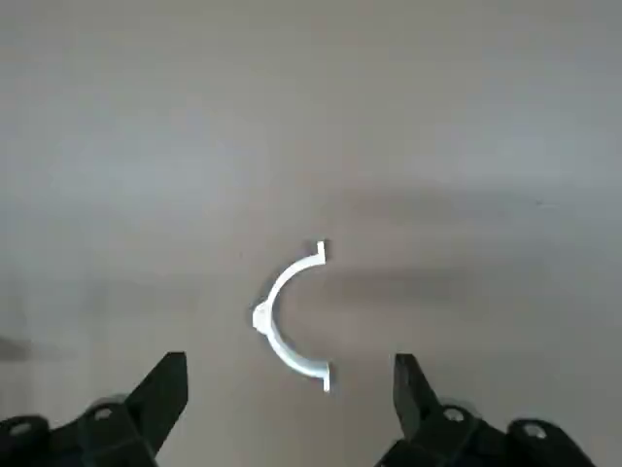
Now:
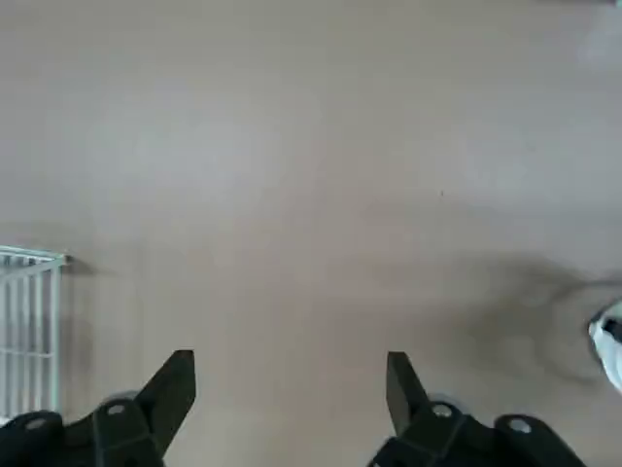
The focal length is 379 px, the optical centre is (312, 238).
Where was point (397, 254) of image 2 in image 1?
[488, 298]
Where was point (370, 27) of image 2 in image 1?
out of view
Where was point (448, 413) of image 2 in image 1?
on the gripper
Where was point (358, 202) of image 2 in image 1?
[426, 225]
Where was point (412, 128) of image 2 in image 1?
[503, 106]
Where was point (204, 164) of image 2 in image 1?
[183, 183]
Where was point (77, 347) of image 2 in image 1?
out of view
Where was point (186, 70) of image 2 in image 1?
[143, 37]
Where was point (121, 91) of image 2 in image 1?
[42, 77]
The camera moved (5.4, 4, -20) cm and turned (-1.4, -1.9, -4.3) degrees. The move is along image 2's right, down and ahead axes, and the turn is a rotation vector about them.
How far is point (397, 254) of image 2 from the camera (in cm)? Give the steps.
Match in image 1: (488, 298)
Lens distortion: small
With the camera's turn undone = (488, 298) rotated by (1.4, 1.9, 4.3) degrees = (498, 303)
Parallax in x = 498 - 397 = 101 px
Pixels from centre = 498 - 312 = 186 px
Depth = (focal length · move right - pixels from centre · move ahead) / parallax = (379 · 5.4 - 186 · (-20)) / 101 = (2046.6 - (-3720)) / 101 = 5766.6 / 101 = 57.1 cm
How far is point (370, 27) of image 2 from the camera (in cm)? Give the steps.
Match in image 1: out of view, so can't triangulate
Estimated depth ≈ 52.2 cm
